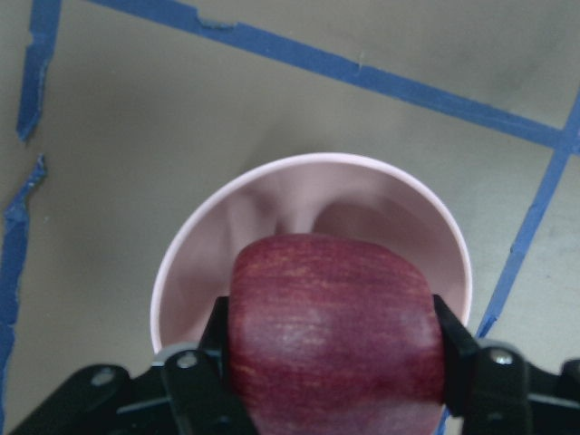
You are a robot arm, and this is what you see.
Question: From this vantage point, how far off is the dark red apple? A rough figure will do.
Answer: 122 mm

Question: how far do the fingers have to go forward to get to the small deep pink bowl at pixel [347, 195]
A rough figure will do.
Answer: 49 mm

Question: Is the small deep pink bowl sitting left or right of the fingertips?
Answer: Right

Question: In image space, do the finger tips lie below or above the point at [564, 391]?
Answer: Above

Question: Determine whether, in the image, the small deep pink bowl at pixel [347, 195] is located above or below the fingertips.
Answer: Above

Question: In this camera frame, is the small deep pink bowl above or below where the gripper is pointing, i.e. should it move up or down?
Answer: Up

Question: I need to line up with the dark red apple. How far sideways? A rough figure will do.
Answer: 1 mm right

